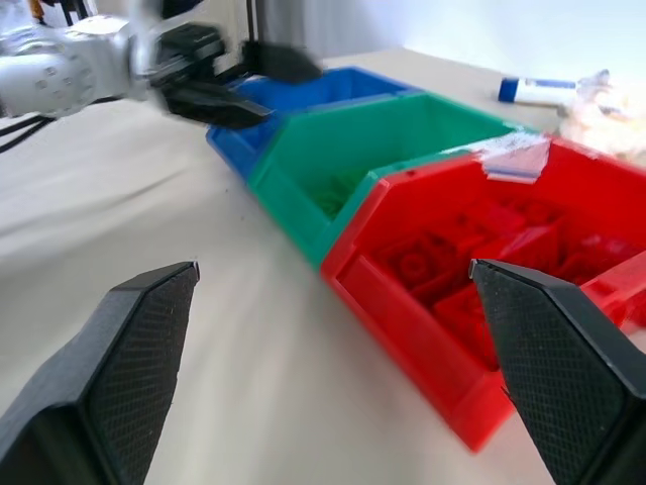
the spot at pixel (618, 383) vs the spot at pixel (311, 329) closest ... spot at pixel (618, 383)
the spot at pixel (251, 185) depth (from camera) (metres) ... 0.310
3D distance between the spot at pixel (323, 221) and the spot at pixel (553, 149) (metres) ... 0.162
